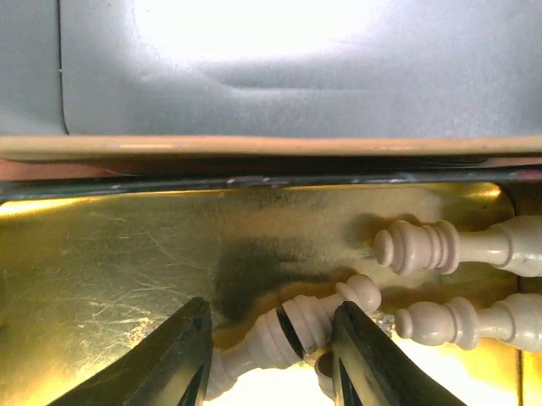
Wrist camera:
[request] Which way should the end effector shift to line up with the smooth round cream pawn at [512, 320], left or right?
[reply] Right.
